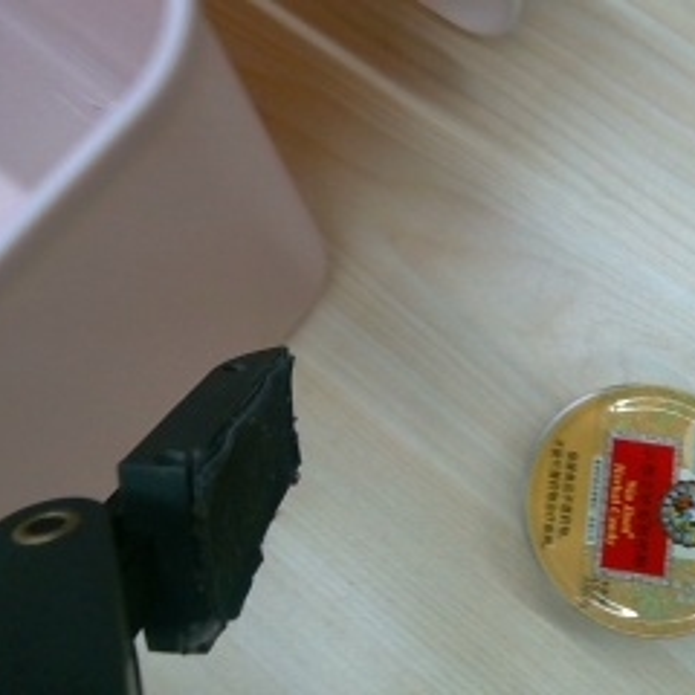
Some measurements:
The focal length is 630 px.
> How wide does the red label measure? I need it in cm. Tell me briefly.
Roughly 1.5cm.
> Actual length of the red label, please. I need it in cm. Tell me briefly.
My estimate is 3.6cm.
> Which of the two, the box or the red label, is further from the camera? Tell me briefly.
The more distant is the red label.
